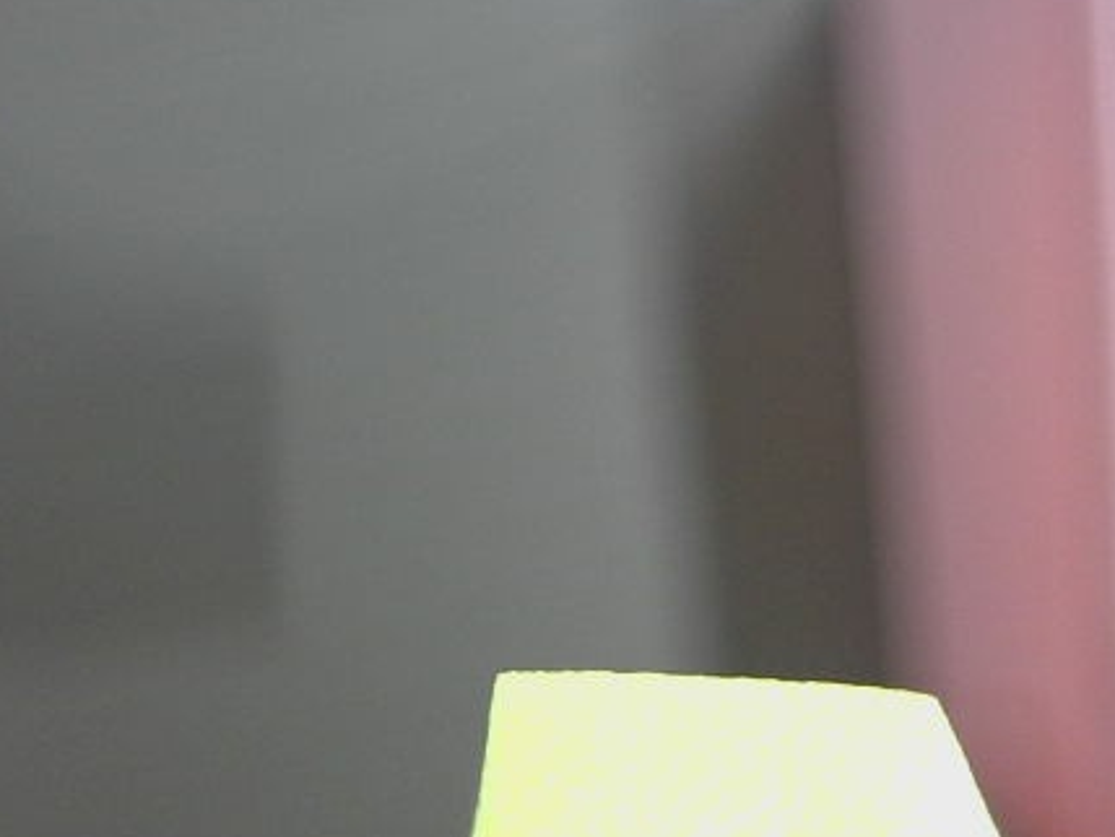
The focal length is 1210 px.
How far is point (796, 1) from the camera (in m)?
0.293
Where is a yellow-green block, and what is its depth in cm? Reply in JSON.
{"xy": [656, 786], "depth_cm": 10.8}
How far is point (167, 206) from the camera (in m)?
0.245
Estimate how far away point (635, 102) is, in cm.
27.9
